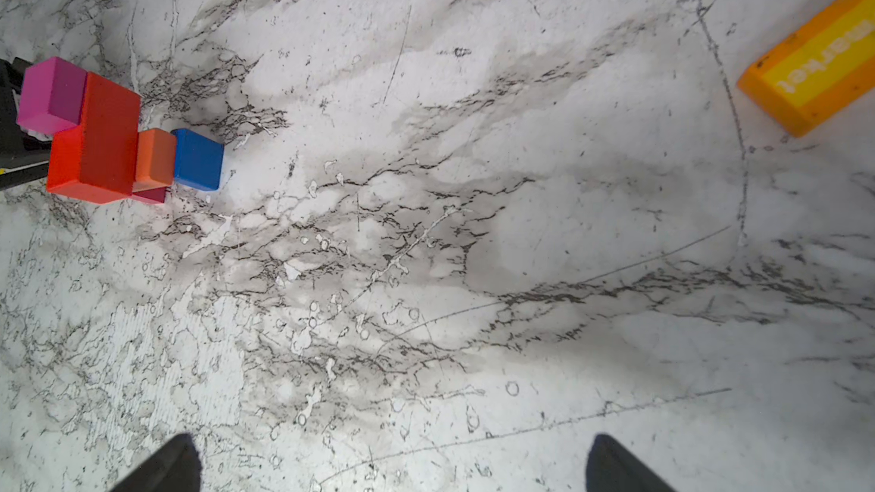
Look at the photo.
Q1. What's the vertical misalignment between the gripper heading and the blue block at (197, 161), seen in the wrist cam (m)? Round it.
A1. Up: 0.01 m.

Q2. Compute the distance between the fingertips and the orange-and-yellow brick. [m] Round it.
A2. 0.19 m.

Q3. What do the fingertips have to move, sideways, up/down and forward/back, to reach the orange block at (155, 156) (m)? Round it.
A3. Left: 0.14 m; up: 0.02 m; forward: 0.17 m.

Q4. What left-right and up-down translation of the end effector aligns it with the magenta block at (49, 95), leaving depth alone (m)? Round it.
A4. Left: 0.17 m; up: 0.05 m.

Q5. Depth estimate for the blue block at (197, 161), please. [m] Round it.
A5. 0.25 m.

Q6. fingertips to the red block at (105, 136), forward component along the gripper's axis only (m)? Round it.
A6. 0.16 m.

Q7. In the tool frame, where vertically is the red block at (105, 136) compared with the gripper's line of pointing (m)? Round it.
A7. Up: 0.03 m.

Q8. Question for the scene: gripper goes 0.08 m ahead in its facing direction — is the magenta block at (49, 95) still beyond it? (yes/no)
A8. Yes.

